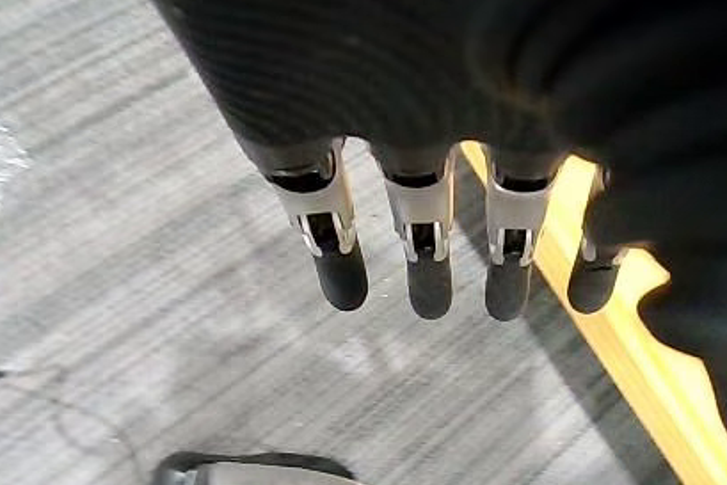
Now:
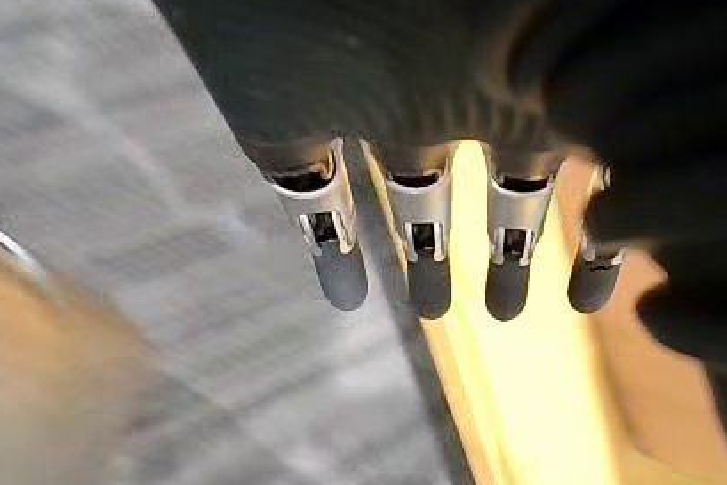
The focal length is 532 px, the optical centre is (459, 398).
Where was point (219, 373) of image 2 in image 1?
out of view
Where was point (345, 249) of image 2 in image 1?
on the gripper
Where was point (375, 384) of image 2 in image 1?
[581, 474]
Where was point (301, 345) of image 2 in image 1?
[504, 455]
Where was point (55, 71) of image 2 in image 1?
[268, 287]
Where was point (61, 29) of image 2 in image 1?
[265, 253]
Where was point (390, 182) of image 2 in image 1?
on the gripper
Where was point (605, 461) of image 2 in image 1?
out of view
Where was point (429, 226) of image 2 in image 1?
on the gripper
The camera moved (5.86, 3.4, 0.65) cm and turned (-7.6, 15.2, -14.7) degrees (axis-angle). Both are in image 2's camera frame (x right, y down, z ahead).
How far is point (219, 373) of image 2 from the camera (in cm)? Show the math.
Match in image 1: out of view, so can't triangulate
Estimated depth ≈ 54.1 cm
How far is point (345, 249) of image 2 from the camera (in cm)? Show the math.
Match in image 1: it moves with the camera, so can't triangulate
Estimated depth ≈ 14.0 cm
